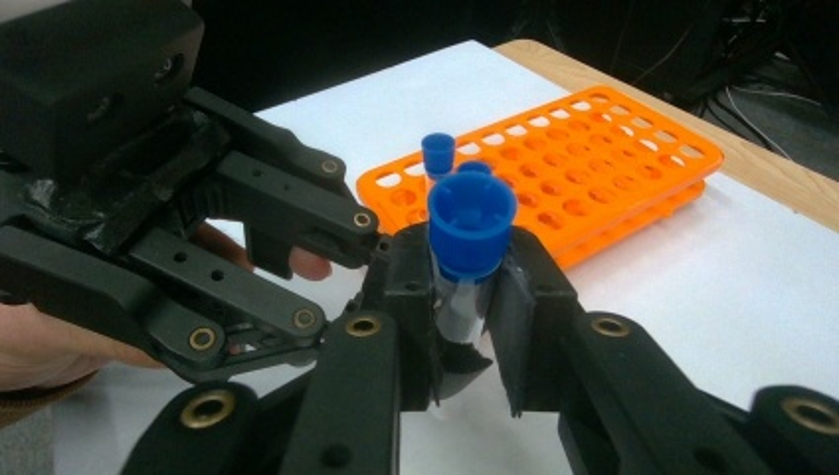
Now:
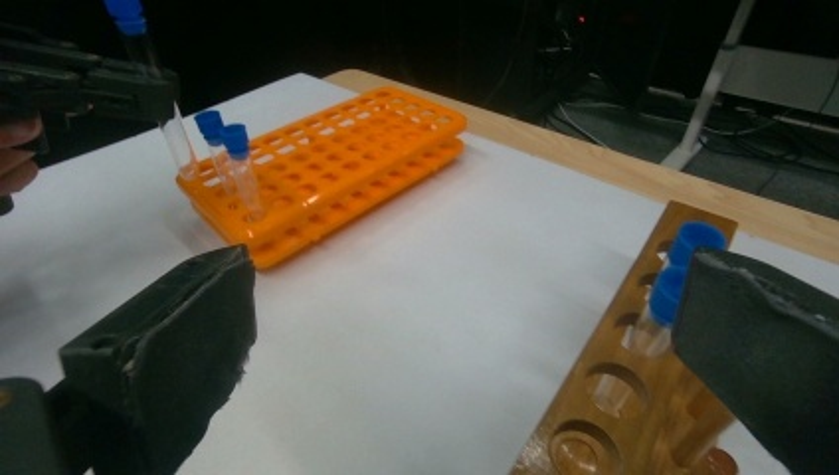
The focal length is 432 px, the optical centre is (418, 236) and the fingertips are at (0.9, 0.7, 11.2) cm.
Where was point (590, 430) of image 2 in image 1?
out of view
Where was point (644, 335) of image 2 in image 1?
out of view
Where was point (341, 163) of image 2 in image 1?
[562, 198]
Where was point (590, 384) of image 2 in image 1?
out of view
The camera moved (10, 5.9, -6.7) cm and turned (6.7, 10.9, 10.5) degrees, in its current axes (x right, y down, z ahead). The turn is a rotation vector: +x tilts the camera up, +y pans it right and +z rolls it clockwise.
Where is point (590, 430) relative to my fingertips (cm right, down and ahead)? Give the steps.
In image 1: out of view, so can't triangulate
Depth by eye ≈ 15.1 cm
Right of the camera = (x - centre x) · depth / focal length = (590 - 418) · 15.1 / 432 = 6.0 cm
Down from the camera = (y - centre y) · depth / focal length = (430 - 236) · 15.1 / 432 = 6.8 cm
From the fingertips = (right, down, depth) - fingertips = (6.0, 6.8, 15.1) - (0.9, 0.7, 11.2) = (5.1, 6.1, 3.9) cm
If I closed now, would that point be between the fingertips? no
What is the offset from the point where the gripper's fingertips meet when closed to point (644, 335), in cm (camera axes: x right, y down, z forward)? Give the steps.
In image 1: out of view, so can't triangulate
Depth by eye ≈ 16.4 cm
Right of the camera = (x - centre x) · depth / focal length = (644 - 418) · 16.4 / 432 = 8.6 cm
Down from the camera = (y - centre y) · depth / focal length = (335 - 236) · 16.4 / 432 = 3.8 cm
From the fingertips = (right, down, depth) - fingertips = (8.6, 3.8, 16.4) - (0.9, 0.7, 11.2) = (7.7, 3.1, 5.2) cm
If I closed now, would that point be between the fingertips? no
